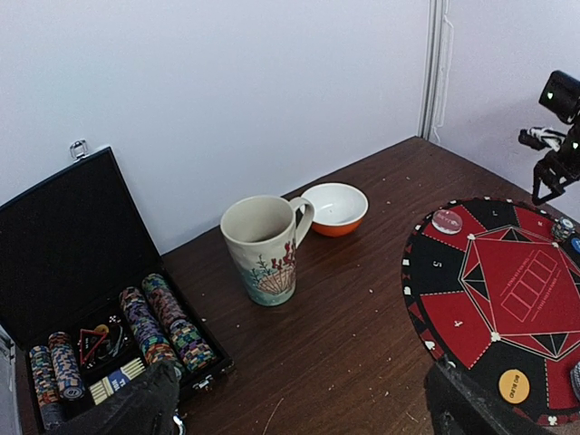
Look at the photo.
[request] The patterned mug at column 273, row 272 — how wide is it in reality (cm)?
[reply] ~9.1 centimetres
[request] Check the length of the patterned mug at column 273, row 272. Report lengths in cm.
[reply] ~13.5 centimetres
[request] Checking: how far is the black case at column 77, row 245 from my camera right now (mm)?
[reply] ~368 millimetres
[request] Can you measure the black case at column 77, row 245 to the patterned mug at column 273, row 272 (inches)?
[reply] ~11.6 inches
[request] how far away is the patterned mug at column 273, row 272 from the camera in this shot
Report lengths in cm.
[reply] ~37.4 centimetres
